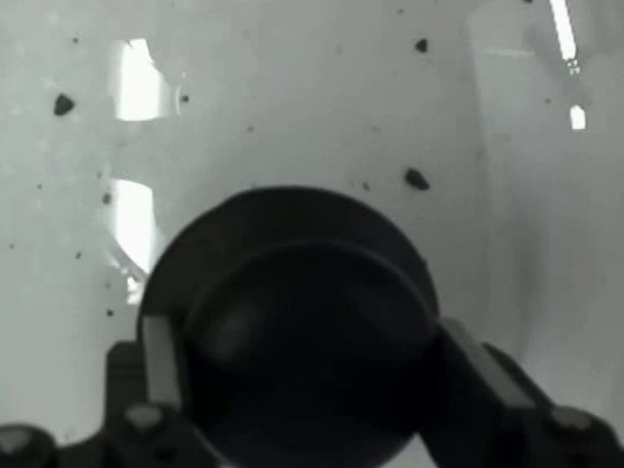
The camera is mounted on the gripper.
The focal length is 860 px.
Say the depth of point 9,184. Report lengths in mm. A rough figure will do. Reply in plain English.

The camera is 227 mm from point 9,184.

Next, the distance between point 9,184 and point 250,49. Report lengths in mm. A rough figure will do. Reply in plain English.

Roughly 74 mm in a straight line.

Depth to point 404,178, please. Report lengths in mm. A rough figure will do. Reply in plain English.

It's 243 mm away.

Looking at this photo, would you say point 528,424 is nearer to the camera than point 250,49? Answer yes or no.

Yes.

